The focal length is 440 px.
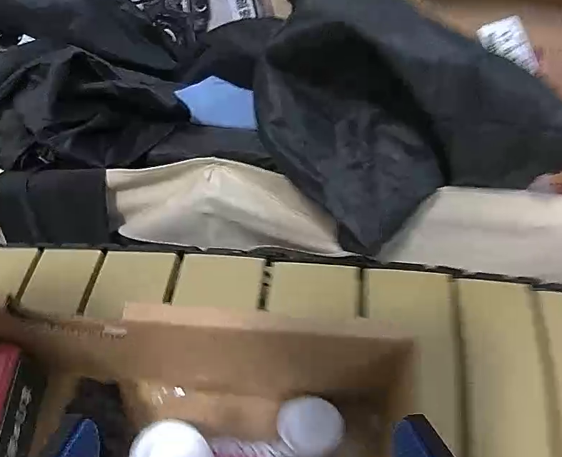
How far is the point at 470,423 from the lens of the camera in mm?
200

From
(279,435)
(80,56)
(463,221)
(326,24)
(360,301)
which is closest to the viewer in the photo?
(279,435)

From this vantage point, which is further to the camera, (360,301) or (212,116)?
(212,116)

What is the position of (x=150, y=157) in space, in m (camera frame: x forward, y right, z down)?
(0.408, -0.124, -0.071)

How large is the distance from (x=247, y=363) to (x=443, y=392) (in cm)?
10.9

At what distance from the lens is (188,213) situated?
31.5 centimetres

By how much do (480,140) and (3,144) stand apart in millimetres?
443

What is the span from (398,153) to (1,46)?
1.734 ft

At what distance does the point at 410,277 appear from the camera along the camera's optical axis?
265mm

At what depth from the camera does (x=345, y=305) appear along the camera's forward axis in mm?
254

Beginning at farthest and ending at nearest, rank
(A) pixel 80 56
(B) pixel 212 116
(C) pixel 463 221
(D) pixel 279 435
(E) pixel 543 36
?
(B) pixel 212 116
(A) pixel 80 56
(E) pixel 543 36
(C) pixel 463 221
(D) pixel 279 435

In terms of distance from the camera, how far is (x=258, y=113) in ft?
0.903

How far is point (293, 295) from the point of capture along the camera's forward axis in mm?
261

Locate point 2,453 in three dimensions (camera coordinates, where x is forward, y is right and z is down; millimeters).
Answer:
(165, -139, 107)

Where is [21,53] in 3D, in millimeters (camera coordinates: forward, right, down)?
(401, -278, -207)

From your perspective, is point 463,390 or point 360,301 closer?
point 463,390

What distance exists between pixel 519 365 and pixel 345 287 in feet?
0.383

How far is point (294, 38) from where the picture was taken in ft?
0.783

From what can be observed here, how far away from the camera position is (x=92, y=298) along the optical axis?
10.47 inches

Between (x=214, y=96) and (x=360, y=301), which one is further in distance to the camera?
(x=214, y=96)

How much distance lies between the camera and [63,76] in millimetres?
347

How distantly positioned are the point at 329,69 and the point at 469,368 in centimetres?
18.6

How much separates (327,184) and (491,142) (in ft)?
0.334
